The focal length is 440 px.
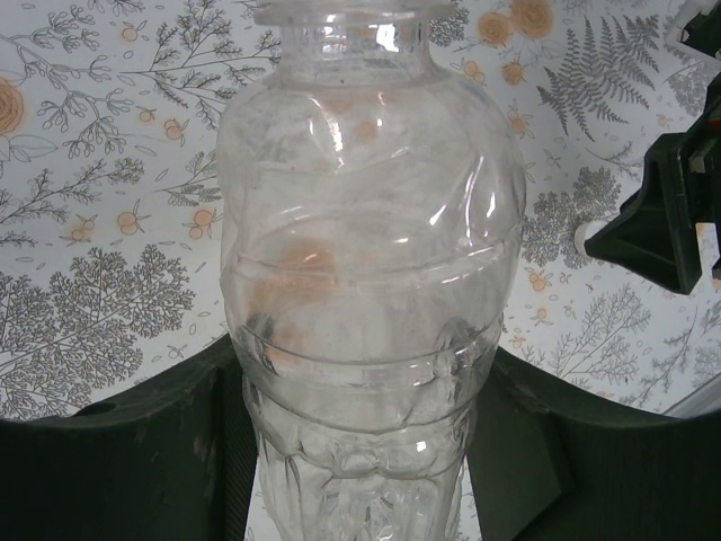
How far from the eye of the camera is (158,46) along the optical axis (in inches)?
11.64

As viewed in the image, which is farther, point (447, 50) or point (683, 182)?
point (447, 50)

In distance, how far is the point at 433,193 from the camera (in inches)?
13.94

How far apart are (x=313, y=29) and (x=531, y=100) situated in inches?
7.40

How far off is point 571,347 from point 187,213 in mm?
325

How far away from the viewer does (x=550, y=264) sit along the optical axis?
14.59 inches

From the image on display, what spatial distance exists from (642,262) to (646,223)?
3.4cm

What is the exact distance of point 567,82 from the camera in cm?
38.0

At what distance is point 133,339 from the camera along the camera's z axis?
28.8 centimetres

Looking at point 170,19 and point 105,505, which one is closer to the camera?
point 105,505

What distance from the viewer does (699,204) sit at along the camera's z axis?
24.1cm

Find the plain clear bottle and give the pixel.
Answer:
(371,260)

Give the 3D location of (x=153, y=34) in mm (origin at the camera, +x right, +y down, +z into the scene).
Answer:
(-137, -160, 295)

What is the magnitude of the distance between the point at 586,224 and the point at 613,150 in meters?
0.07

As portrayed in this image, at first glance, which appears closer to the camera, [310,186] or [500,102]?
[310,186]

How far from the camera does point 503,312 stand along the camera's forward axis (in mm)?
360

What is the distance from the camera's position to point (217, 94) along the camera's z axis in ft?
1.00

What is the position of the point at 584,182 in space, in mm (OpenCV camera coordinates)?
(199, -78, 382)
